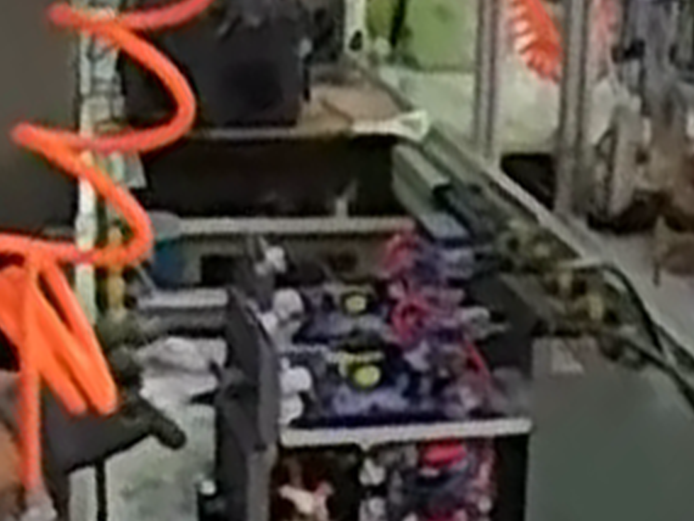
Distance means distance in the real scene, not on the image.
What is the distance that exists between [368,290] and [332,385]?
220mm

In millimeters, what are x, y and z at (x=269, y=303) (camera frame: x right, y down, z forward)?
(-59, 32, 1453)

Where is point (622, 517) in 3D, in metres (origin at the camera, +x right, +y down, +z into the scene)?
(0.279, 0.260, 1.943)

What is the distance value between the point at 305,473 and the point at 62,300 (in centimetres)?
34.5

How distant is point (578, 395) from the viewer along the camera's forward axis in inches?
77.30

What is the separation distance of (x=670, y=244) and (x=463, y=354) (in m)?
1.050

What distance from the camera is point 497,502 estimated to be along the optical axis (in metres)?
1.320

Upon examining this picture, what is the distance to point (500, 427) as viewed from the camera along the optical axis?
1.302m

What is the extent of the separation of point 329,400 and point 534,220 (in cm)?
147.2

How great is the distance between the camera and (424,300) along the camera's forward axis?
1.424 metres

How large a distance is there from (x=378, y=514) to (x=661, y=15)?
3.010 feet

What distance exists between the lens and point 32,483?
943mm

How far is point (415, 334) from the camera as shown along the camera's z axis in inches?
53.34

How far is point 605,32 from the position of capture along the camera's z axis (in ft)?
8.100

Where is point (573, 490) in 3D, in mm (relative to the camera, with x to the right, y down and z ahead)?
(234, 238, 1983)

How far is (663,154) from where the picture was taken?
7.264 feet

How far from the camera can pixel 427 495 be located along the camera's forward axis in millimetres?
1317
